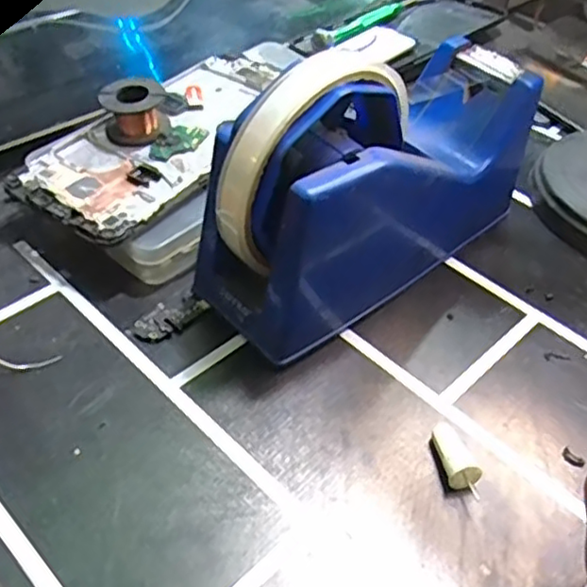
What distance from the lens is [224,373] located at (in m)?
0.257

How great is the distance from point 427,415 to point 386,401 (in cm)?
1.6

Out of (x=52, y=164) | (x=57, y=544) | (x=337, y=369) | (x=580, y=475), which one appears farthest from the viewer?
(x=52, y=164)

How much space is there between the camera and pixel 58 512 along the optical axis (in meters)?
0.212

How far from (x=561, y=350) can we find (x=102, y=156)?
222mm

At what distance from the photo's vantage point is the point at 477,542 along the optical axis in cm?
21.2

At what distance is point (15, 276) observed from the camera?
289 mm

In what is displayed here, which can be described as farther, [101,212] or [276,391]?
[101,212]

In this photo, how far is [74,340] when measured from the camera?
0.867 ft

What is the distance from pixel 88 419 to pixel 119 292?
2.57 inches

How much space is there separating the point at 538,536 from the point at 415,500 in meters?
0.041

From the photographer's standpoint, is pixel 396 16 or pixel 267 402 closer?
pixel 267 402

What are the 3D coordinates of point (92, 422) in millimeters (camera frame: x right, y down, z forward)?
(-73, 46, 237)

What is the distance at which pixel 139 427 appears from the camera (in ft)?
0.776

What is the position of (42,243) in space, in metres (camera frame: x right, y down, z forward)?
(-0.115, -0.023, 0.303)

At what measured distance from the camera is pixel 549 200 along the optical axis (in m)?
0.330

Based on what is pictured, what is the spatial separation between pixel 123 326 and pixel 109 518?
0.083 m

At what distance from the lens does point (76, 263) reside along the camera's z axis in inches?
11.62

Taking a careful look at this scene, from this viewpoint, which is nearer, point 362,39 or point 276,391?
point 276,391

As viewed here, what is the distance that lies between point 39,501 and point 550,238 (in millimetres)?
256

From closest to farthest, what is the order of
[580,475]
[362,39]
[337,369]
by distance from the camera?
[580,475] < [337,369] < [362,39]

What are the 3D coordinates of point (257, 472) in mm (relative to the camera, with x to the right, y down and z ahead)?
(-13, 62, 226)

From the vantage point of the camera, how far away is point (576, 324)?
0.283 metres
